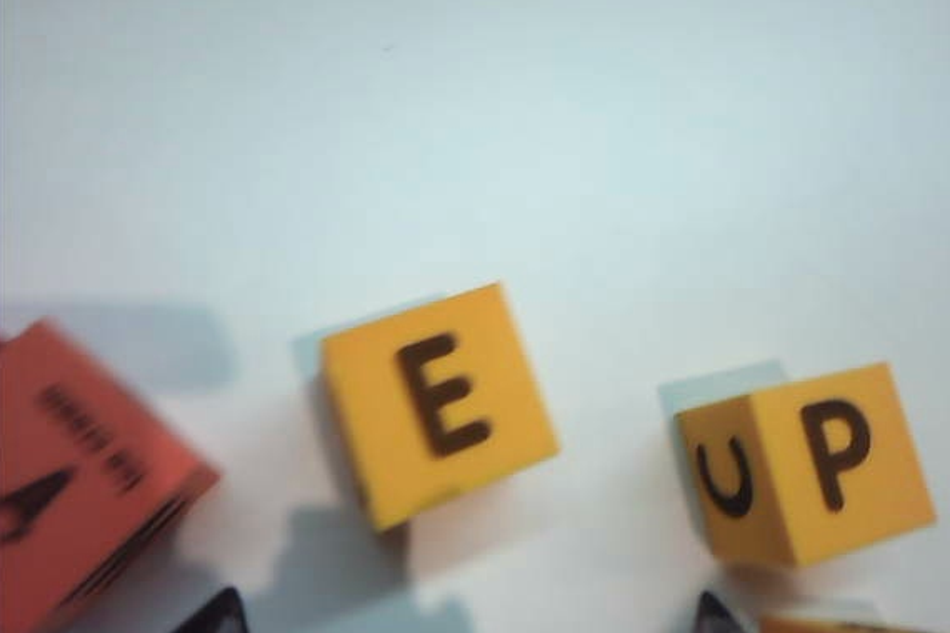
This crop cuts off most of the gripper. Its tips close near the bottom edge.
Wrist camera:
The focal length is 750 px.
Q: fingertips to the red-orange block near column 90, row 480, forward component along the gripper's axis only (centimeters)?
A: Approx. 6.5 cm.
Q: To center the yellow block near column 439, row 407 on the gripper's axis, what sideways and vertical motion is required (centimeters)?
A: 1.8 cm left, 3.6 cm down.
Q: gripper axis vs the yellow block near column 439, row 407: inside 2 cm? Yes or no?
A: No.
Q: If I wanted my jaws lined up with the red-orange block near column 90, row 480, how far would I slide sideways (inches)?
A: 3.6 in left.
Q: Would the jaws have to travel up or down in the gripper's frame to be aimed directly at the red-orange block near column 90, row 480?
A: Down.
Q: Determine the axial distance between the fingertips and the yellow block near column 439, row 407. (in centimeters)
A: Approx. 9.4 cm.
